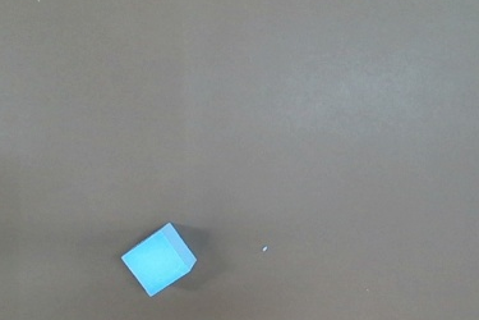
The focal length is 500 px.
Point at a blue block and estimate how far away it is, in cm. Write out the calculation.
Position in the image: (160, 260)
Opposite edges: (136, 277), (184, 243)
Apparent size = sqrt((184 - 136)^2 + (277 - 243)^2) = 59 px
True size ≈ 7.0 cm
Distance from the camera = focal length * true size / apparent size = 500 * 7.0 / 59 = 59.3 cm
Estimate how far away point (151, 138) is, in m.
0.62
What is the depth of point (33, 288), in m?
0.66
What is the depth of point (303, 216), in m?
0.64
